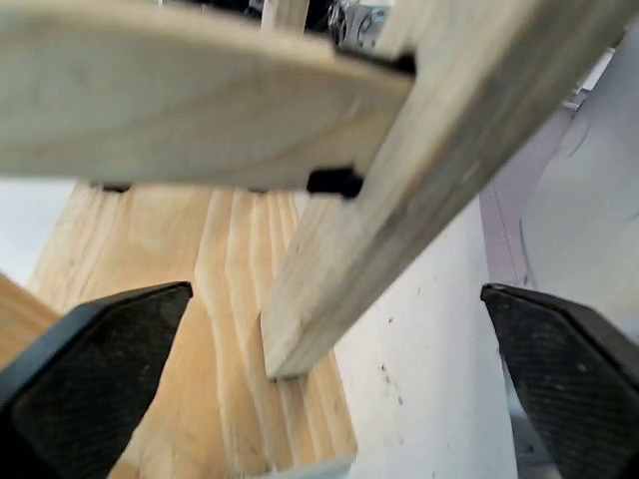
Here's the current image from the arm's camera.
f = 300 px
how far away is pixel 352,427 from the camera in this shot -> About 14.7 centimeters
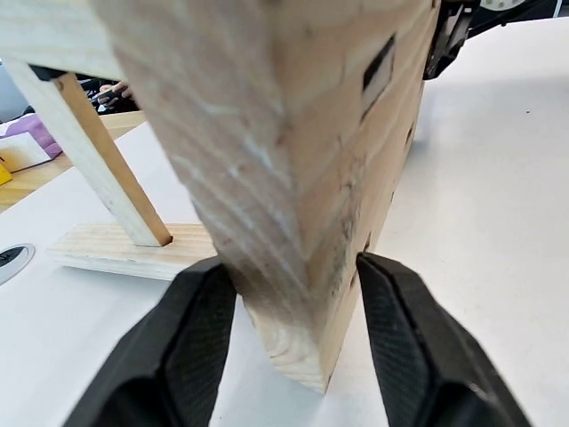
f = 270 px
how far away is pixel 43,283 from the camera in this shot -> About 22.1 centimeters
